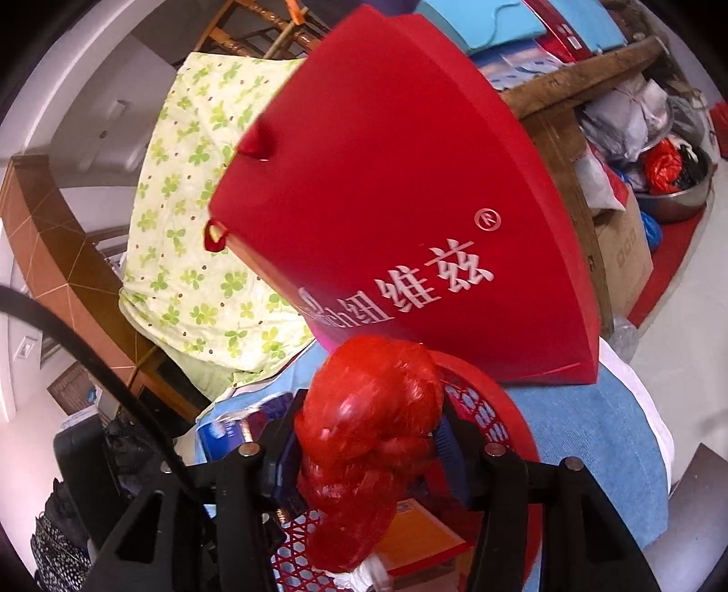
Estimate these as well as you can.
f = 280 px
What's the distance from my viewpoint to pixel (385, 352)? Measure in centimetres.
about 9.9 cm
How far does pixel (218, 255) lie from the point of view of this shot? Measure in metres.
about 1.040 m
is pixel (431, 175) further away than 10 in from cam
no
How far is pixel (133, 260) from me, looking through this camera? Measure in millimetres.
about 1006 mm
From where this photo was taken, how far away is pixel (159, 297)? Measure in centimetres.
about 105.5 cm
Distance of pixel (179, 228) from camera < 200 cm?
yes
